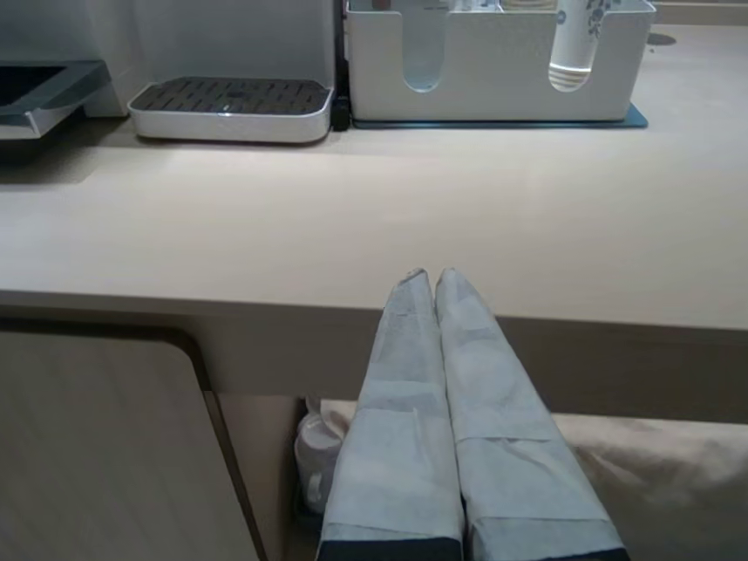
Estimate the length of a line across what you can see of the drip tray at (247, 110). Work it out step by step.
Real span ≈ 19.0 cm
Edge pixels: (130, 106), (329, 113)
Span in the image = sqrt((329 - 130)^2 + (113 - 106)^2) = 199 px
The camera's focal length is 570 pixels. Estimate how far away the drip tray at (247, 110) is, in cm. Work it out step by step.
Depth = focal length * real span / span in the image = 570 * 19.0 / 199 = 54.4 cm
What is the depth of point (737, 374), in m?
0.375
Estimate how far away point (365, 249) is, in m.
0.411
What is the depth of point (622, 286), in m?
0.380
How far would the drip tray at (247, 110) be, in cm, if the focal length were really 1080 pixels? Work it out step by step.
Depth = focal length * real span / span in the image = 1080 * 19.0 / 199 = 103.1 cm
